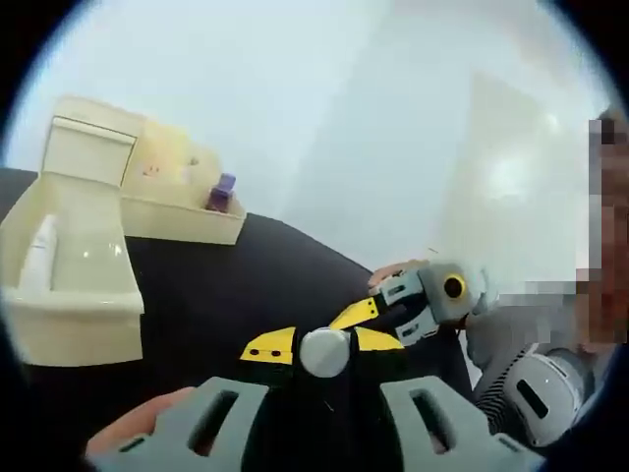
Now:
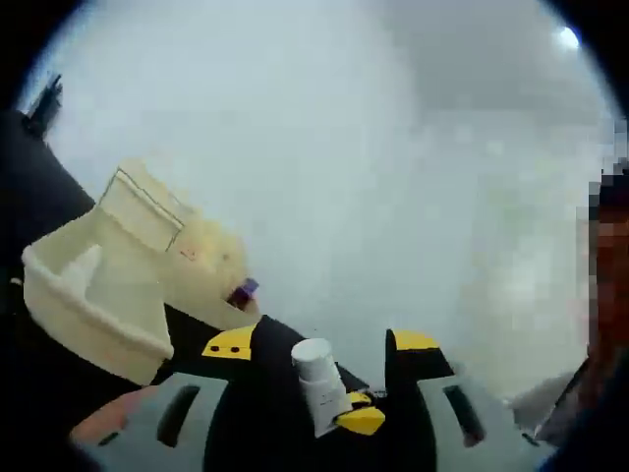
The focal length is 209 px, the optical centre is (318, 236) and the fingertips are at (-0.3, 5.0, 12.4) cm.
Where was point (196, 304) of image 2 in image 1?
[168, 224]
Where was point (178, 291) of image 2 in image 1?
[146, 217]
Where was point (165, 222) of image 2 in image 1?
[115, 144]
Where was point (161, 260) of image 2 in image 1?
[120, 190]
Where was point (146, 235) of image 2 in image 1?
[99, 170]
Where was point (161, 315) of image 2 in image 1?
[127, 263]
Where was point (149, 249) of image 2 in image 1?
[105, 184]
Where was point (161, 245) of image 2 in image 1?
[117, 175]
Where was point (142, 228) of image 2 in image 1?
[93, 164]
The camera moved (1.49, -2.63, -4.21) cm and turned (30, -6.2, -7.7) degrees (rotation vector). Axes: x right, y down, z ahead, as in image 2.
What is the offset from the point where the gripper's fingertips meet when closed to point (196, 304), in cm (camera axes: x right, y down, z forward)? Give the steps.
In image 1: (168, 224)
Lens distortion: too large to triangulate
Estimated depth: about 27.6 cm
Right of the camera: about -19.4 cm
Down from the camera: about 10.8 cm
From the fingertips = (right, down, depth) - fingertips = (-19.4, 10.8, 27.6) - (-0.3, 5.0, 12.4) = (-19.1, 5.8, 15.2) cm
Is that point where the fingertips would close? no
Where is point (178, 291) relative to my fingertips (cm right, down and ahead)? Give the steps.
In image 1: (146, 217)
Lens distortion: too large to triangulate
Estimated depth: about 25.3 cm
Right of the camera: about -21.0 cm
Down from the camera: about 8.3 cm
From the fingertips = (right, down, depth) - fingertips = (-21.0, 8.3, 25.3) - (-0.3, 5.0, 12.4) = (-20.7, 3.3, 12.9) cm
Is that point where the fingertips would close? no
